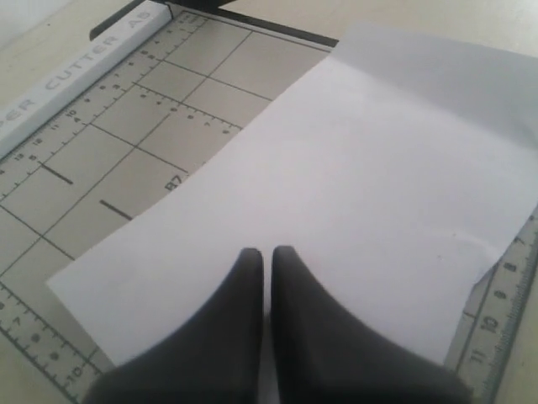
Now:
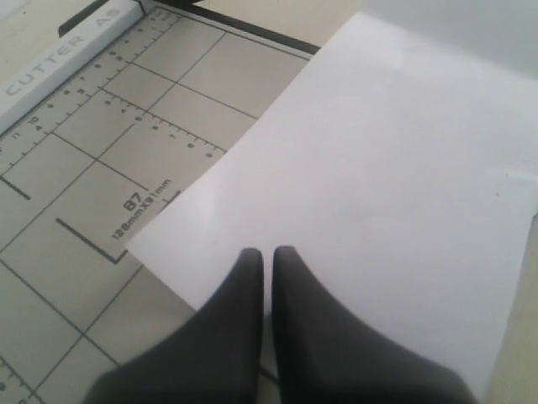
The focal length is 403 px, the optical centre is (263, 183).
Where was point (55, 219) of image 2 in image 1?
[99, 200]
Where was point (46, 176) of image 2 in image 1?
[87, 162]
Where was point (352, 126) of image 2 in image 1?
[381, 110]
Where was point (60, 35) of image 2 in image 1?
[92, 39]
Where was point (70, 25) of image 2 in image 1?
[102, 28]
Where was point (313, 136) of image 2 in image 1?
[345, 120]
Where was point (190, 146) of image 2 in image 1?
[225, 132]
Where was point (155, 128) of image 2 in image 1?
[190, 117]
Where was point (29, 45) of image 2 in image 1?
[55, 52]
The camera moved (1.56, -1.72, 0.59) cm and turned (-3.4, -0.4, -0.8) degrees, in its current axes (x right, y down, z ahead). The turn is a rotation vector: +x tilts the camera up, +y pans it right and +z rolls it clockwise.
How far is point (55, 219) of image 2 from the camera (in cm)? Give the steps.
Same point in image 1: (99, 200)
Lens distortion: small
Corrected for the turn = (99, 200) rotated by (3.4, 0.4, 0.8) degrees = (102, 174)
Parallax in x = 102 − 55 = 47 px
Pixels from centre = 102 − 263 = -161 px
Depth = (focal length × move right − pixels from centre × move ahead) ÷ parallax = (403 × 1.56 − (-161) × 0.59) ÷ 47 = (628.68 − (-94.99)) ÷ 47 = 723.67 ÷ 47 = 15.4 cm
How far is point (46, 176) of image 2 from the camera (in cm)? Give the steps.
Same point in image 1: (87, 162)
Lens distortion: small
Corrected for the turn = (87, 162) rotated by (3.4, 0.4, 0.8) degrees = (90, 136)
Parallax in x = 90 − 46 = 44 px
Pixels from centre = 90 − 263 = -173 px
Depth = (focal length × move right − pixels from centre × move ahead) ÷ parallax = (403 × 1.56 − (-173) × 0.59) ÷ 44 = (628.68 − (-102.07)) ÷ 44 = 730.75 ÷ 44 = 16.6 cm
